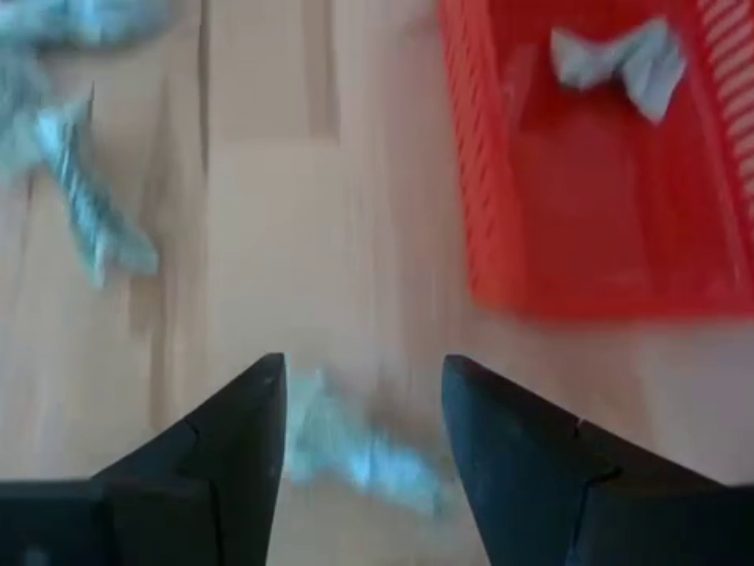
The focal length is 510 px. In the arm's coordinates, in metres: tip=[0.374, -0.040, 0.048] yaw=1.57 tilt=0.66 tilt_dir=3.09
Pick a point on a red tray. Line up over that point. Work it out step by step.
Red tray: pixel (597, 269)
Going straight down, the gripper lands at: (349, 396)
Offset right in the image ≈ 0.077 m
Offset up in the image ≈ 0.039 m
Image right, in the arm's axes = (cos(yaw), sin(yaw)) = (cos(1.57), sin(1.57)) = (0.001, 1.000)
Image up, in the arm's axes = (-sin(yaw), cos(yaw)) = (-1.000, 0.001)
Move = offset right * image right + offset up * image up = 0.077 * (0.001, 1.000) + 0.039 * (-1.000, 0.001) = (-0.039, 0.077) m
New position = tip + move = (0.374, -0.040) + (-0.039, 0.077) = (0.335, 0.037) m
Length of the move = sqrt((-0.039)^2 + 0.077^2) = 0.086 m
Already lined up (within 0.02 m)? 0.086 >= 0.02, so no
